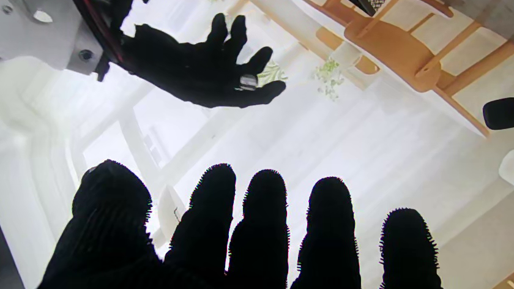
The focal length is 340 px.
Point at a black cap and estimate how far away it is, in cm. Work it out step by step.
Position in the image: (503, 117)
Edge pixels: (500, 99), (505, 128)
Apparent span = sqrt((505 - 500)**2 + (128 - 99)**2) = 29 px
Actual span ~ 1.7 cm
Distance = focal length * actual span / apparent span = 340 * 1.7 / 29 = 19.9 cm
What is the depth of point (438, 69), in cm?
46.7
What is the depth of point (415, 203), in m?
0.441
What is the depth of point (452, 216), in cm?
41.9
